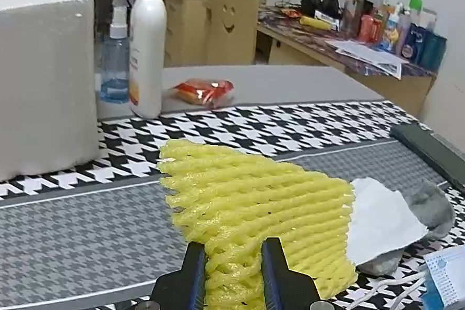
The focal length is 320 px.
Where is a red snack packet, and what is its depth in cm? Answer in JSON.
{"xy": [197, 92], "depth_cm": 42.5}
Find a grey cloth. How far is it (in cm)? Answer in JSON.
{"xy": [429, 202], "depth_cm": 26.4}
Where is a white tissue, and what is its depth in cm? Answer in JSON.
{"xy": [382, 224], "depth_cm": 23.4}
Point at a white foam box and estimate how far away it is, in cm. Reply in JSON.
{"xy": [0, 70], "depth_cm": 19.6}
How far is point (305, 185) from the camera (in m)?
0.144
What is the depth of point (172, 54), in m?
1.955
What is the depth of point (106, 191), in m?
0.271
